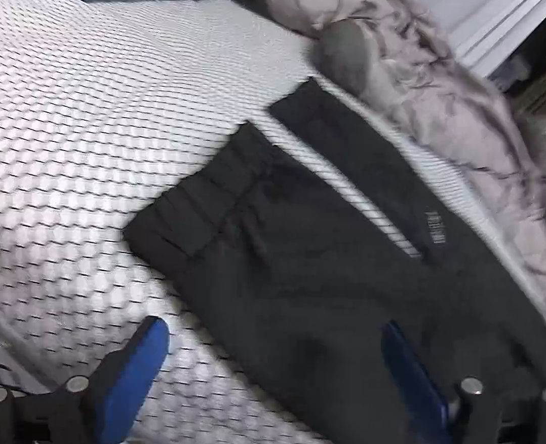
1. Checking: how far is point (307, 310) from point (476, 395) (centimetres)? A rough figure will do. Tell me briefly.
Around 14 centimeters.
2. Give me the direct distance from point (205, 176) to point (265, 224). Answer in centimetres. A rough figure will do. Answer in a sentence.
My estimate is 6 centimeters.
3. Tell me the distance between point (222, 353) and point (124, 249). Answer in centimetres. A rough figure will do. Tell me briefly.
8 centimeters
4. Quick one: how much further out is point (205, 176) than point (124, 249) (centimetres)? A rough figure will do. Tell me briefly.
6 centimeters more distance.
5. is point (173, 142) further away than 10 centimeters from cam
Yep
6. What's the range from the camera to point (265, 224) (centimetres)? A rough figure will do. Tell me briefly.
Estimated at 22 centimeters.
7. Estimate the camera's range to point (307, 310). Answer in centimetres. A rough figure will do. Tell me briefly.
Looks like 20 centimeters.
